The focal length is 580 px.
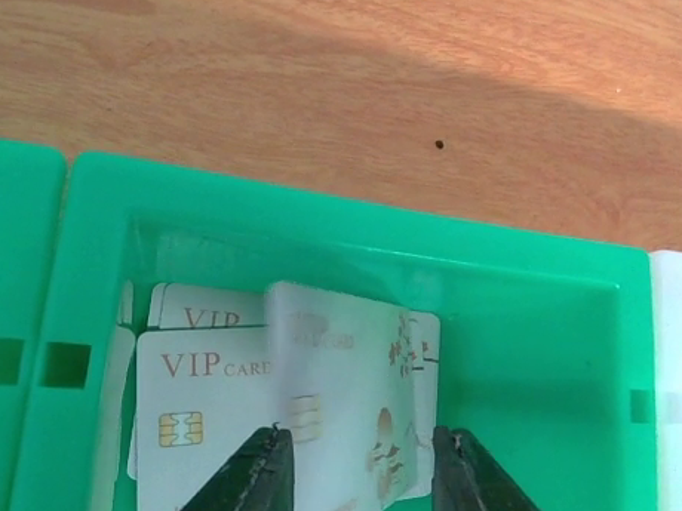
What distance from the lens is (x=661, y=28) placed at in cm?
25.1

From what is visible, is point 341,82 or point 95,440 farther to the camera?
point 341,82

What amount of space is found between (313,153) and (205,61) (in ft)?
0.149

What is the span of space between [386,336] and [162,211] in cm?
9.2

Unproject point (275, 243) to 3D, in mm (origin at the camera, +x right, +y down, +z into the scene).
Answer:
(-12, -2, 108)

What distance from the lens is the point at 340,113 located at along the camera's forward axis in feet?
0.654

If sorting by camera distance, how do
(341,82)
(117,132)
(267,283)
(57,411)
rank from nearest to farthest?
(57,411), (267,283), (117,132), (341,82)

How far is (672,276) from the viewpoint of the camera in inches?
5.09

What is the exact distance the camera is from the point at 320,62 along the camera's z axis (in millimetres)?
200

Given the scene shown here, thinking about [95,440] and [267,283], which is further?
[267,283]

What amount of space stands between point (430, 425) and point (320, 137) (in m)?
0.101

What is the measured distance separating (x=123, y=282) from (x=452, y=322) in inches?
4.51

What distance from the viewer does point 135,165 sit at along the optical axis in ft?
0.325

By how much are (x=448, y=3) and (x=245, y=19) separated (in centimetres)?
7.9

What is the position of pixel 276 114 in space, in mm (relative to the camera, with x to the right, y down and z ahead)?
(-21, -47, 192)

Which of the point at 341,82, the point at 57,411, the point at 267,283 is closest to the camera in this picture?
the point at 57,411

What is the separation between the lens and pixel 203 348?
167mm

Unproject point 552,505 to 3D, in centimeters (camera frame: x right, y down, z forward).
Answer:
(5.0, 5.9, 13.5)

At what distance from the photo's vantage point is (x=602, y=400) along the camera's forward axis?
124 mm

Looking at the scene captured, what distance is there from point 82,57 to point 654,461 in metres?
0.187

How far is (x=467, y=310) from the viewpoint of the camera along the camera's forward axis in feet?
0.552

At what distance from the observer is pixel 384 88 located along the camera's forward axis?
20.6 centimetres

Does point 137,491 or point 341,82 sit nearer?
point 137,491
